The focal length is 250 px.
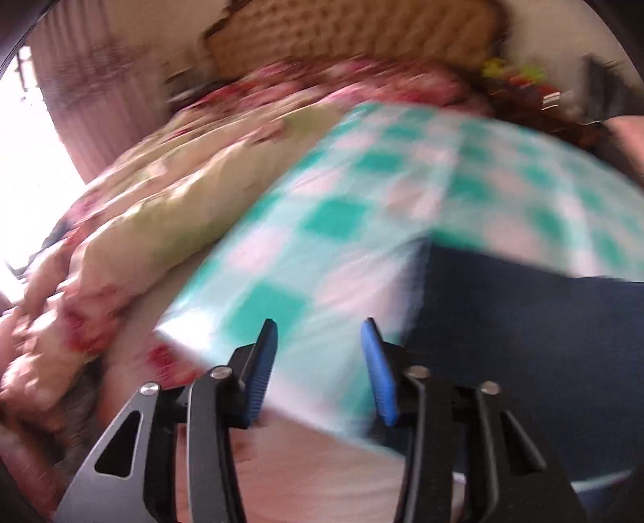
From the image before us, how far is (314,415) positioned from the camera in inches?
5.23

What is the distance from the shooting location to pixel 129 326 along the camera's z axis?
33.7 centimetres

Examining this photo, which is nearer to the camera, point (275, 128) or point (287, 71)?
point (275, 128)

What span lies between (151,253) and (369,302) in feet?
1.174

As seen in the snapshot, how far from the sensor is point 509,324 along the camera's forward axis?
0.141m

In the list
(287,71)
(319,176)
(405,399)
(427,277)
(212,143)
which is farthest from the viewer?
(287,71)

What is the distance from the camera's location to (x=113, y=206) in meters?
0.430

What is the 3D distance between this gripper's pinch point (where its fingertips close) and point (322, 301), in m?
0.053

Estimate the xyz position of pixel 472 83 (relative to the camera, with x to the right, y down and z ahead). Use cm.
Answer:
(76.2, -91.6, 81.9)

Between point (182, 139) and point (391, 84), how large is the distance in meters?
0.723

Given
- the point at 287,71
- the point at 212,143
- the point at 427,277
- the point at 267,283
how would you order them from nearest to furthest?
1. the point at 427,277
2. the point at 267,283
3. the point at 212,143
4. the point at 287,71

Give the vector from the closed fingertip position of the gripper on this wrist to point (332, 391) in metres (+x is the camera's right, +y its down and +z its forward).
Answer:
(0.007, 0.044, 0.010)

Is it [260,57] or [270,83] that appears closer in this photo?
[270,83]

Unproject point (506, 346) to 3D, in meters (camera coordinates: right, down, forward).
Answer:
(0.131, 0.057, 0.133)

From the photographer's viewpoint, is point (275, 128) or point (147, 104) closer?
point (275, 128)

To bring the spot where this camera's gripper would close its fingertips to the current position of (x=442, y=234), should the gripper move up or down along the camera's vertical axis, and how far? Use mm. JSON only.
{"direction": "up", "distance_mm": 62}

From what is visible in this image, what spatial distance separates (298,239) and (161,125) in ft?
7.498

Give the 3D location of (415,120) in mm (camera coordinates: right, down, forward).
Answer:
(170, -260, 370)

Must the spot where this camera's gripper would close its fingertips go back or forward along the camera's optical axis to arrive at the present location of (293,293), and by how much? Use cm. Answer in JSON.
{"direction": "forward", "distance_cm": 6.2}

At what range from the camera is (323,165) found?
0.307 m

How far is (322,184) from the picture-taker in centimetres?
27.9

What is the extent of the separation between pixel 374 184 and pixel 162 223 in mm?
325

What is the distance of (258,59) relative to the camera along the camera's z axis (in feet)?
4.202

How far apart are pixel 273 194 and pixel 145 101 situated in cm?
222.2

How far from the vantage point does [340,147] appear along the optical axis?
1.096ft

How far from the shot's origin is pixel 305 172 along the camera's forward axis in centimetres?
30.8

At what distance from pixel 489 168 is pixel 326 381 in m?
0.324
